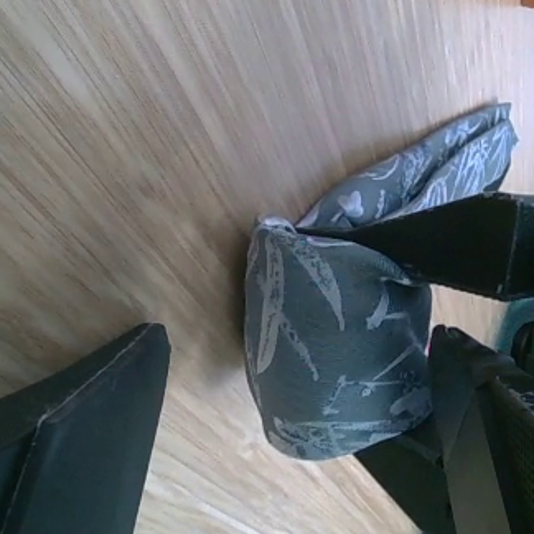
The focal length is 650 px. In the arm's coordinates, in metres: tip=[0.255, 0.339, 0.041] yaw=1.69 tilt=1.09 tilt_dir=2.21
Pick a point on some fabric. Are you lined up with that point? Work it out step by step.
Fabric: at (338, 320)
Going straight down, the gripper lands at: (195, 305)
Gap right in the picture ≈ 0.006 m
Gap up in the picture ≈ 0.005 m (measured parallel to the ground, though from here the point appears below the landing spot)
Picture right, in the arm's axes = (cos(yaw), sin(yaw)) = (cos(1.69), sin(1.69)) = (-0.119, 0.993)
Picture up, in the arm's axes = (-sin(yaw), cos(yaw)) = (-0.993, -0.119)
Move = gap right · picture right + gap up · picture up = 0.006 · (-0.119, 0.993) + 0.005 · (-0.993, -0.119) = (-0.006, 0.005) m
New position = tip + move = (0.255, 0.339) + (-0.006, 0.005) = (0.249, 0.344) m
Length of the move = √((-0.006)² + 0.005²) = 0.008 m
Lined up (within 0.02 m)? 0.008 < 0.02, so yes
